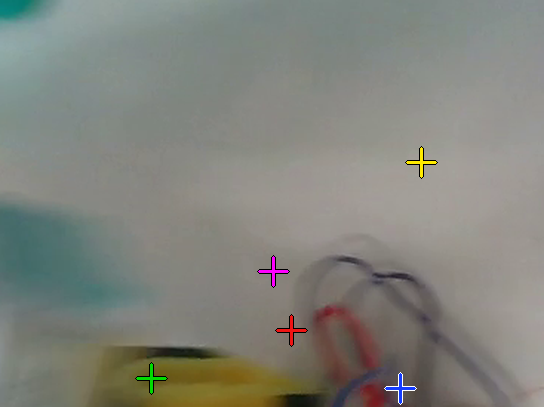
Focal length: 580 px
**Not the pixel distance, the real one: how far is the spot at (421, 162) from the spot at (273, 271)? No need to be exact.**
3in.

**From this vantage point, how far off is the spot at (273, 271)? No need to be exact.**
8in.

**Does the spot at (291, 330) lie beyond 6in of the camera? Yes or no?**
Yes.

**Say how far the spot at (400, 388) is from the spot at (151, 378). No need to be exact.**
3in.

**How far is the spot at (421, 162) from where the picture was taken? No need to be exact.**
7in.

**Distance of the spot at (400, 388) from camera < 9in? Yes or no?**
Yes.

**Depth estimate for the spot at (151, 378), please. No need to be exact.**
6in.

